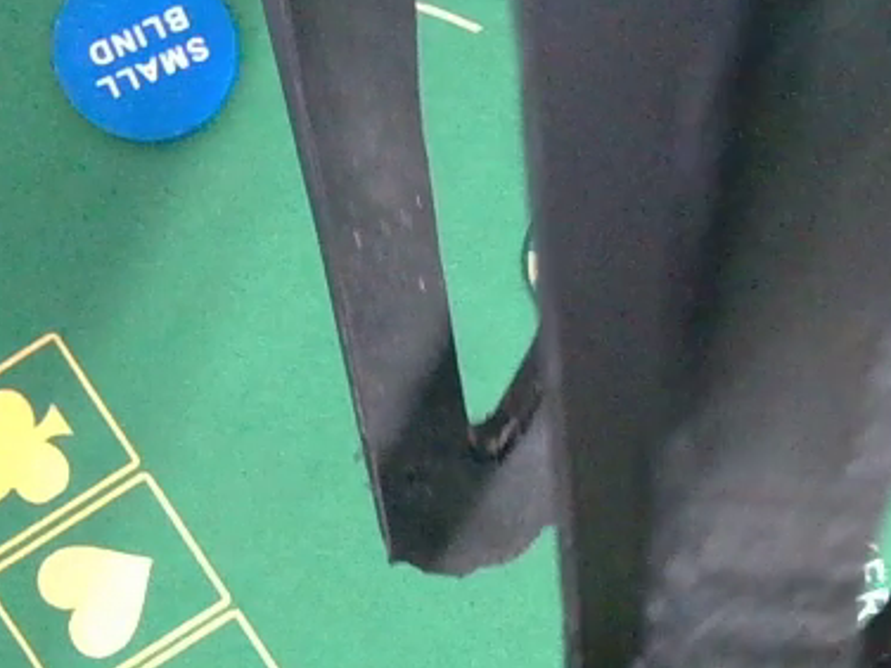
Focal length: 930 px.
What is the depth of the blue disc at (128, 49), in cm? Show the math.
Physical span: about 5.0 cm
Opposite edges: (53, 49), (238, 49)
Span in pixels = 238 - 53 = 185 px
Distance from the camera = focal length * physical span / span in pixels = 930 * 5.0 / 185 = 25.1 cm
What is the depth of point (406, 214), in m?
0.085
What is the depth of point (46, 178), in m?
0.252
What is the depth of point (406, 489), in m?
0.092
